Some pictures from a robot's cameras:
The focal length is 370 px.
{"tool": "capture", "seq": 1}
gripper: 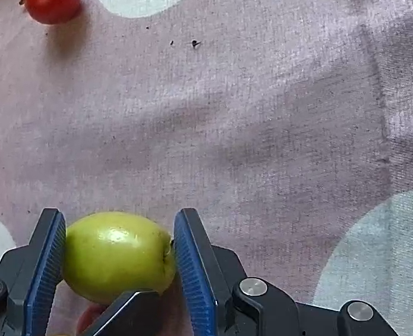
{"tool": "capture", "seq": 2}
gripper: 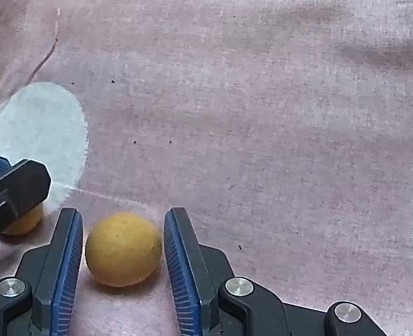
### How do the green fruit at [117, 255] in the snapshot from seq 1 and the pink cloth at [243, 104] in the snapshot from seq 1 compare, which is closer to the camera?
It's the green fruit.

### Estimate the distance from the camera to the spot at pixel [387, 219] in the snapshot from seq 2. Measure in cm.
I'd say 12cm.

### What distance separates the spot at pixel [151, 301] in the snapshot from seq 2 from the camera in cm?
I'd say 12cm.

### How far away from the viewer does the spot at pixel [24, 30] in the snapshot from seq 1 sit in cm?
Somewhere near 18cm.

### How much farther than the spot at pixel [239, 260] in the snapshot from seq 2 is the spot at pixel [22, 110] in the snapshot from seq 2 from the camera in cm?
Looks like 4cm.

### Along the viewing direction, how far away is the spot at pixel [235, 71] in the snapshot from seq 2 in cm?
14cm or so.

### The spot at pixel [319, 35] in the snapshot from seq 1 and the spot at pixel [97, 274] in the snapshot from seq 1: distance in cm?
About 11cm apart.

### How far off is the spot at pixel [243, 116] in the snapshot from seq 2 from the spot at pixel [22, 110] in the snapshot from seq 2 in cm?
approx 11cm

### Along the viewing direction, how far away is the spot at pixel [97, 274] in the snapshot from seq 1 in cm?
Maybe 11cm.

